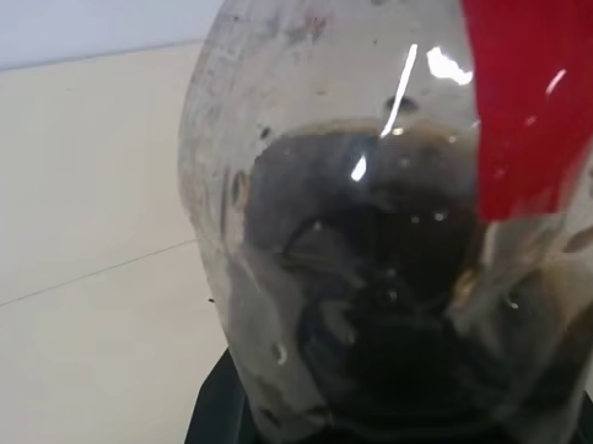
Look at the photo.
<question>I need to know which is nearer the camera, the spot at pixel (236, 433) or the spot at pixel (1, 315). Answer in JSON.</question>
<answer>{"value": "spot at pixel (236, 433)"}</answer>
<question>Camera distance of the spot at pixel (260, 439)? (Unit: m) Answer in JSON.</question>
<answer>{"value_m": 0.062}</answer>
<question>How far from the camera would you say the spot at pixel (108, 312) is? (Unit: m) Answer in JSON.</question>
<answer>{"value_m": 0.191}</answer>
